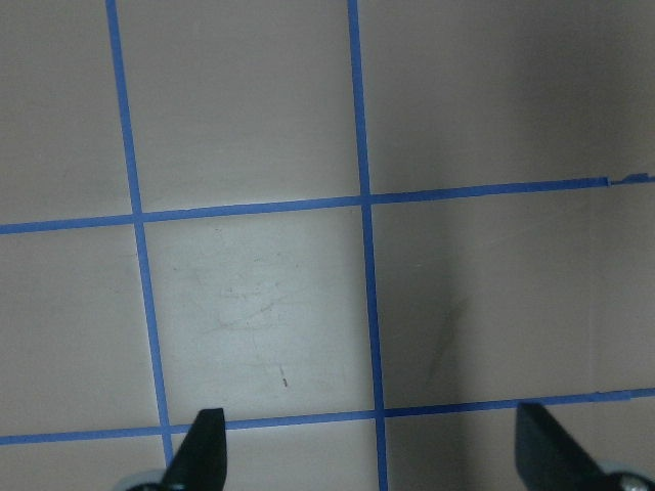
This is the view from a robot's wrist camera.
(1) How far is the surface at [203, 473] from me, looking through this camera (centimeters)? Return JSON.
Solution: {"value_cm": 12.1}
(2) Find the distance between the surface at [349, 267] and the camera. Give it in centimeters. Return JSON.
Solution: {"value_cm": 50.6}
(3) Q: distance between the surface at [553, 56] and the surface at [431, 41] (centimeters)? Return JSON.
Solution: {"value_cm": 12.4}
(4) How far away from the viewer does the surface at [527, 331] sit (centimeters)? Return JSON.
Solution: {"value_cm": 51.8}
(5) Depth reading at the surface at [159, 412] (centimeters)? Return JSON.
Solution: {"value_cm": 52.8}
